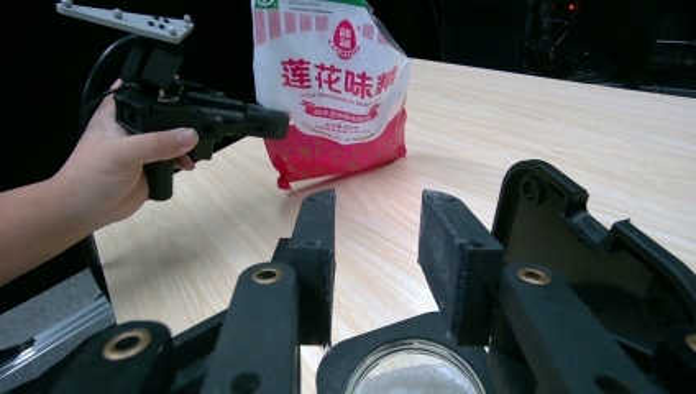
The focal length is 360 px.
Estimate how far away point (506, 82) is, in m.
0.525
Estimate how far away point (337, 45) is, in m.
0.299
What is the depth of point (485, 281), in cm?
7.4
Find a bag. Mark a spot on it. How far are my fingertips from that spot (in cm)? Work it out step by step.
Where the fingertips would meet: at (375, 217), depth ~ 11.2 cm
Bag: at (337, 91), depth ~ 32.3 cm
Ahead = object depth - fingertip depth = 32.3 - 11.2 = 21.1 cm
Right of the fingertips ~ -1.8 cm
Down from the fingertips ~ -10.2 cm
Distance = sqrt(ahead**2 + right**2 + down**2) = sqrt(21.1**2 + (-1.8)**2 + (-10.2)**2) = 23.5 cm
